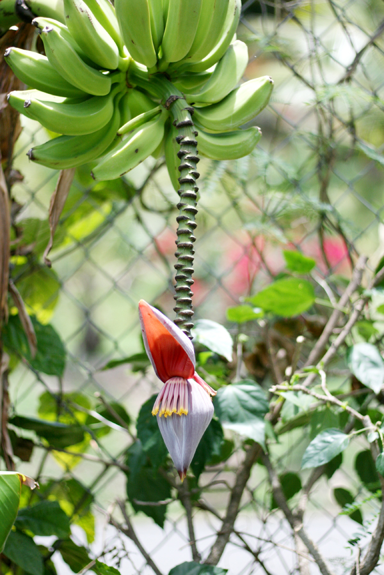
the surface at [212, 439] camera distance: 97.6 centimeters
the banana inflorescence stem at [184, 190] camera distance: 66.7 centimeters
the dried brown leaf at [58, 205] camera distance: 90.5 centimeters
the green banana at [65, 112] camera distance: 76.0 centimeters
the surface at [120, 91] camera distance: 82.3 centimeters
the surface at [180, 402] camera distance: 62.3 centimeters
